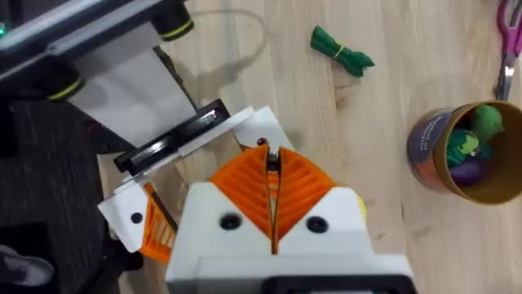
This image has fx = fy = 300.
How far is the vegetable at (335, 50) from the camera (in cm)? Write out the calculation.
Physical span ≈ 9.4 cm
Opposite edges: (311, 36), (365, 68)
Apparent span = sqrt((365 - 311)^2 + (68 - 36)^2) = 63 px
Distance = focal length * physical span / apparent span = 300 * 9.4 / 63 = 44.8 cm
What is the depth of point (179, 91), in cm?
22.2
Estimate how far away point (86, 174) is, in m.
1.259
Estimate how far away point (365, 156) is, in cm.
47.3
